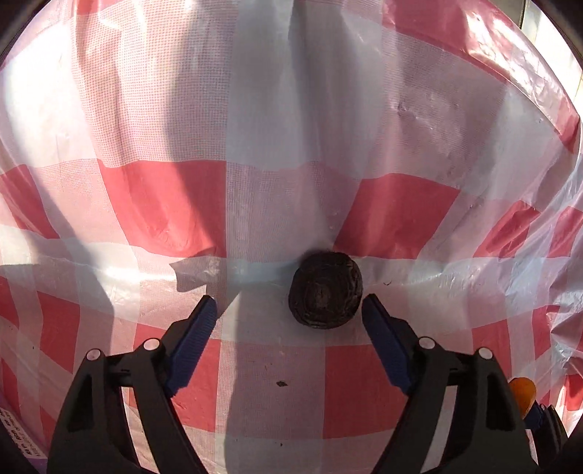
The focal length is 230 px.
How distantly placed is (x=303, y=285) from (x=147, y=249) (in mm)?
81

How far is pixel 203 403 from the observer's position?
0.288ft

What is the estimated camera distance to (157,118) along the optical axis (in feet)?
0.165

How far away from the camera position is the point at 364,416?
0.288 ft

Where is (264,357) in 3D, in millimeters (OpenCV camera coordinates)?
(-14, 62, 105)

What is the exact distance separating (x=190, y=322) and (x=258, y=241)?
46 mm

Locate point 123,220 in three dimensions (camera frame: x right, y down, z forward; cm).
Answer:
(-7.4, -0.8, 8.0)

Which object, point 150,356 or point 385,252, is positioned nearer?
point 150,356

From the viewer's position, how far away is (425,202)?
8.8 centimetres

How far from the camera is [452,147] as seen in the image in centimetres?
6.5

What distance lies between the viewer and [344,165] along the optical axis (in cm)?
7.3

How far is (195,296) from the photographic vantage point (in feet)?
0.378

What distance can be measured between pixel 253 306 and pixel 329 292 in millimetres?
43

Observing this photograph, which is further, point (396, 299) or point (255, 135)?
point (396, 299)

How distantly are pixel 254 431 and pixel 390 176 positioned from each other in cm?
13.4

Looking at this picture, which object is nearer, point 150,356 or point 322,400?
point 150,356

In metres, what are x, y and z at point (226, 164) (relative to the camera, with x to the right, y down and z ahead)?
(-0.021, -0.023, 0.067)

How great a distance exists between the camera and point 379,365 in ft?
0.341

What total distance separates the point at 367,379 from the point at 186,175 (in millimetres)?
128

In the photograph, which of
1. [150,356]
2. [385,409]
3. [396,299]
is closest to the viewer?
[150,356]

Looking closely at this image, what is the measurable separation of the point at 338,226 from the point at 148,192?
8.0 cm

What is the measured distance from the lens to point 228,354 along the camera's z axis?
0.341 ft

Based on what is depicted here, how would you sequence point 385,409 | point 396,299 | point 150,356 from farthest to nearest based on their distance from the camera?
1. point 396,299
2. point 385,409
3. point 150,356
